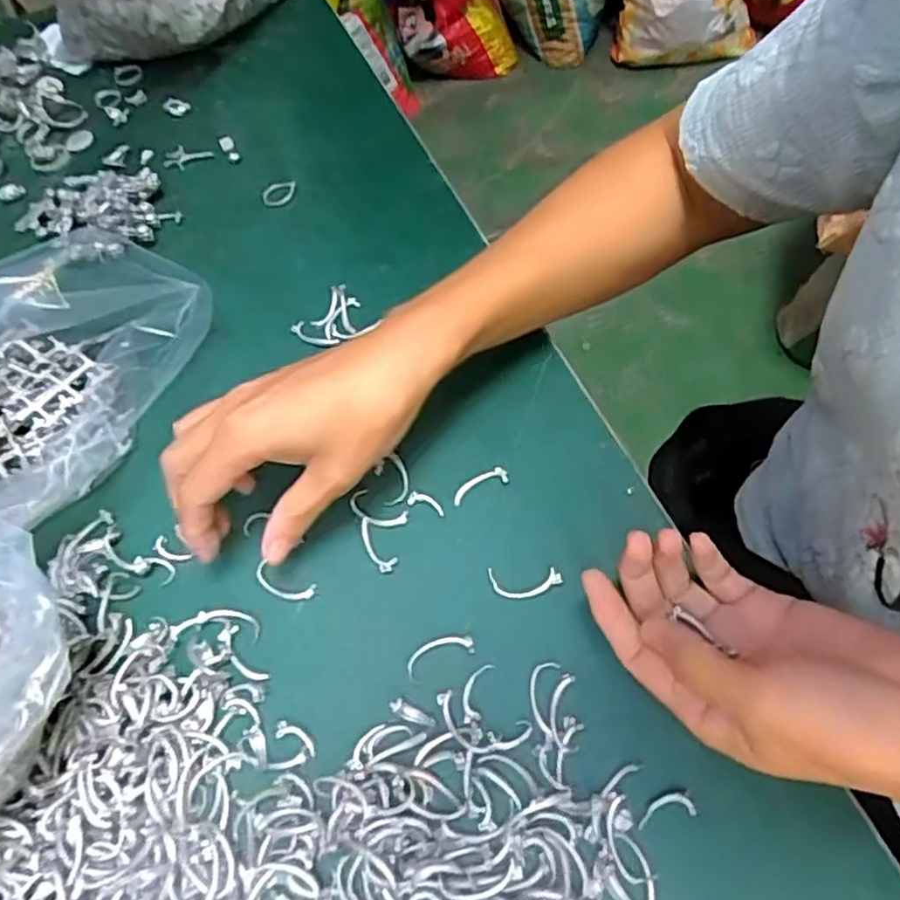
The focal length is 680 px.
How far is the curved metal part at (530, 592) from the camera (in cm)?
31.8
